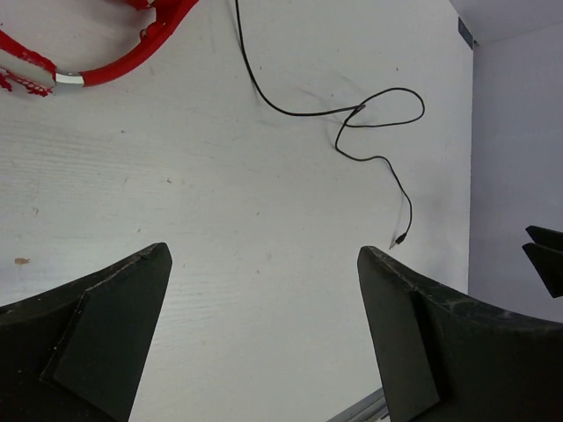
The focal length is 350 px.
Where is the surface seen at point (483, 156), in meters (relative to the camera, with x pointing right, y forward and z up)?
(0.515, 0.845, 0.142)

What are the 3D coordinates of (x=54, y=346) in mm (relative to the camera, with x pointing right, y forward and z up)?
(-49, 75, -29)

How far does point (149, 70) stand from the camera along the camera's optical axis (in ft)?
0.824

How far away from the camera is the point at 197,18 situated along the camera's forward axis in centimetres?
27.9

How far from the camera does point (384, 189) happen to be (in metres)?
0.503

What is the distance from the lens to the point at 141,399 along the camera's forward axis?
25.0 cm

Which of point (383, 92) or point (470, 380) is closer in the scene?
point (470, 380)

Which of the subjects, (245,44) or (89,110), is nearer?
(89,110)

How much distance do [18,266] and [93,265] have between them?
1.62 inches

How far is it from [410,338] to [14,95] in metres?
0.235

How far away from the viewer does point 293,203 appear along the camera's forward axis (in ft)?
1.193

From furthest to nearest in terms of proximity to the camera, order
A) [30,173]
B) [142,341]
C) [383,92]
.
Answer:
[383,92] > [30,173] > [142,341]

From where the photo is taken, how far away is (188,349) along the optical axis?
10.91 inches

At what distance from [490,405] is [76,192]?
0.233 m

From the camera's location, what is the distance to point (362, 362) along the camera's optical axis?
0.468 m

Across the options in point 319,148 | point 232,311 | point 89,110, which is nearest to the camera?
point 89,110

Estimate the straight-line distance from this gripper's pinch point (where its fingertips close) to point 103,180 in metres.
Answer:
0.141

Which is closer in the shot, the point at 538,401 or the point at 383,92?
the point at 538,401

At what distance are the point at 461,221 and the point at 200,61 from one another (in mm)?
677

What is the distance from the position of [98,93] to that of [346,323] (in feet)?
1.202

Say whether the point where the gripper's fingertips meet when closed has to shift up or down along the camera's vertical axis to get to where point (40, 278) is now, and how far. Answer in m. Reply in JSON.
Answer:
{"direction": "down", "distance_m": 0.022}

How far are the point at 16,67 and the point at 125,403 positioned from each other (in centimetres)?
17.9

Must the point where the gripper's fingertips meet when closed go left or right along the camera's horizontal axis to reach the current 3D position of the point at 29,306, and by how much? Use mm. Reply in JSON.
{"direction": "left", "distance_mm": 54}

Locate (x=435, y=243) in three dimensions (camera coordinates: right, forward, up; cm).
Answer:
(30.2, 64.6, -5.6)

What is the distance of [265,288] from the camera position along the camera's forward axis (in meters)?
0.336

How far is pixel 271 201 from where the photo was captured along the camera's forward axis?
1.118 feet

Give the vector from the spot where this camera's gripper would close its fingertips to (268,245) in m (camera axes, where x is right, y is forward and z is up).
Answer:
(-0.001, 0.190, -0.014)
